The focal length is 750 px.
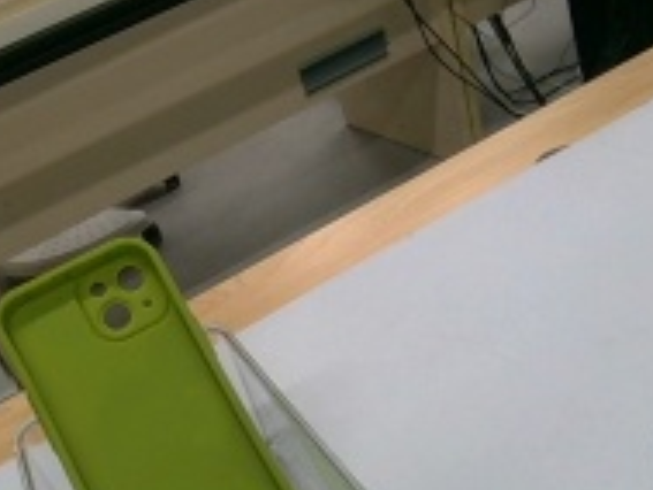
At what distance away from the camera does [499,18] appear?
5.822 ft

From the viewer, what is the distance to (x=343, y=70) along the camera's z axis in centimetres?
165.2

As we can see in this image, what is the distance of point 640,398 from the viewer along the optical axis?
328mm

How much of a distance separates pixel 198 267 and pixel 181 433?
5.257ft

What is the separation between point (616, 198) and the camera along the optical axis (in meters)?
0.464

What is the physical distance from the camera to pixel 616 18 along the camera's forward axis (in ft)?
4.638

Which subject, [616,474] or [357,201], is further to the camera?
[357,201]

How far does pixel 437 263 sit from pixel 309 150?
185.3 cm

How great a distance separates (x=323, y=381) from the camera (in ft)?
1.278

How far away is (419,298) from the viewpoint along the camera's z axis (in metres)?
0.428

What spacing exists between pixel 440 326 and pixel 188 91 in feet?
3.926

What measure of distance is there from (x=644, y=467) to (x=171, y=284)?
0.664 ft

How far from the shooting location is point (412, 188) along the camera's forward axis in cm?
58.5

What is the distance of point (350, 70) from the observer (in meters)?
1.658

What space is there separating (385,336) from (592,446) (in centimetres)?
12.7

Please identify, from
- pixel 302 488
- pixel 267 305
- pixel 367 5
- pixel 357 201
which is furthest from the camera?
pixel 357 201

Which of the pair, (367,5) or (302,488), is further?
(367,5)

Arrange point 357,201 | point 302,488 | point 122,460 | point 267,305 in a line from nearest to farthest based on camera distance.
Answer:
point 122,460 → point 302,488 → point 267,305 → point 357,201

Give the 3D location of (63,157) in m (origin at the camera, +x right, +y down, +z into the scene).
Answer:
(-0.507, -0.169, 1.412)

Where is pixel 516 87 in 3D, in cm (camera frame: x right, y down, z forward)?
(44.6, -37.1, 189.8)

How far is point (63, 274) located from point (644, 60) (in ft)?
1.769

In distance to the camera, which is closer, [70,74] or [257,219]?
[70,74]

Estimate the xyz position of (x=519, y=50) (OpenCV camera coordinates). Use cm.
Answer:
(44.9, -45.7, 188.5)
